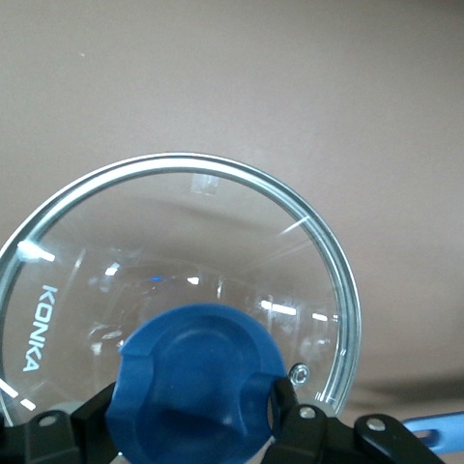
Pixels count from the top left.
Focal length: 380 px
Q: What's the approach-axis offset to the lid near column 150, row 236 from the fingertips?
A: 7.4 in in the pointing direction.
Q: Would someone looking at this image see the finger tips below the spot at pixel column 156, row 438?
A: No.
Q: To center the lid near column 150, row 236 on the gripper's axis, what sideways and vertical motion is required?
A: Move 2.5 in to the left and 1.8 in up.
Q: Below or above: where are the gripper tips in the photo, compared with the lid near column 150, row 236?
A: The gripper tips appear below the lid near column 150, row 236 in the photo.
